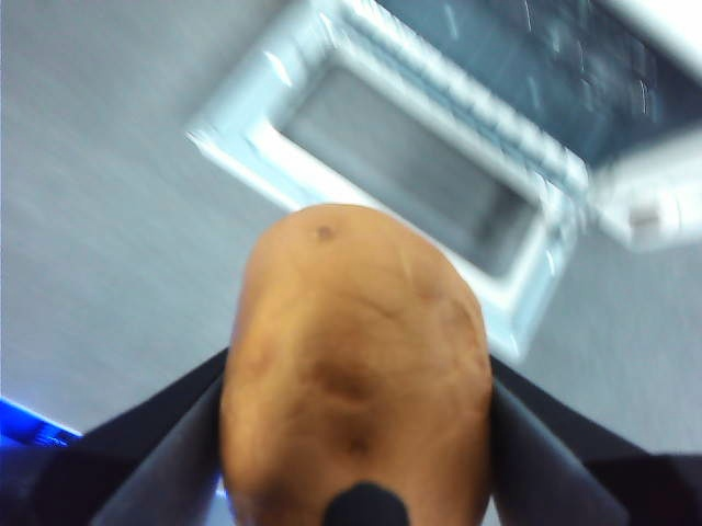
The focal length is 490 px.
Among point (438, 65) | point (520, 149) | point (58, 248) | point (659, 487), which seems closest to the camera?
point (659, 487)

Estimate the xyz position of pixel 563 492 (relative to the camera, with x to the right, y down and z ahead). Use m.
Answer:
(0.035, 0.040, 0.086)

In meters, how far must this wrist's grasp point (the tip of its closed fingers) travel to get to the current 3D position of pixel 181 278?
0.266

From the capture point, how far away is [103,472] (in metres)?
0.070

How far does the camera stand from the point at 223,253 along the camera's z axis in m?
0.376

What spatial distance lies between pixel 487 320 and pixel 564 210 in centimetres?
12.9

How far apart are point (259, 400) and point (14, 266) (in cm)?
32.9

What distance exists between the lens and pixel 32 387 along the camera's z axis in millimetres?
328

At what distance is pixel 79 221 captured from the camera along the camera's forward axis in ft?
1.149

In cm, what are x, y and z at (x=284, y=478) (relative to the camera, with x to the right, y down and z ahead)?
(-1.2, 3.6, 8.1)

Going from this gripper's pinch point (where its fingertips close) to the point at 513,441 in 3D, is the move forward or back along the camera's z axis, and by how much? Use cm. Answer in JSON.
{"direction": "back", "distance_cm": 3.0}

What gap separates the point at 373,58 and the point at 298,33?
0.069m

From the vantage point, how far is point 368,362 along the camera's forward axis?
8.6cm

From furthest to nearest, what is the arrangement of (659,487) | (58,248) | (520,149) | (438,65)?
(520,149)
(438,65)
(58,248)
(659,487)

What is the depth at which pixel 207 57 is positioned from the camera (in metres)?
0.395

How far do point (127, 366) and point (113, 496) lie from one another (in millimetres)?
304

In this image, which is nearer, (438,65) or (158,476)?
(158,476)

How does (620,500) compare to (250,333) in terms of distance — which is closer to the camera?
(620,500)

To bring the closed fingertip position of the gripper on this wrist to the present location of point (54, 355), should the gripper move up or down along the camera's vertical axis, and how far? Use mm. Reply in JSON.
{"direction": "down", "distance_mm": 38}

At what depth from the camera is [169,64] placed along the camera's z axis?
1.264 feet

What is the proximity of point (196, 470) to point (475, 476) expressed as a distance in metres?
0.055

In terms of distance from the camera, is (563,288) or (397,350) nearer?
(397,350)

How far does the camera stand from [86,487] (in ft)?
0.217

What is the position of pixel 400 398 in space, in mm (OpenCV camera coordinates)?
(7, 24, 86)

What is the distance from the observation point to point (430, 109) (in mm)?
423

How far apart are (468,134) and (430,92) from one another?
0.163 feet

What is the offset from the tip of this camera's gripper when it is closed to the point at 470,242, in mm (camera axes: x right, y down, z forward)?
(98, -43, 307)
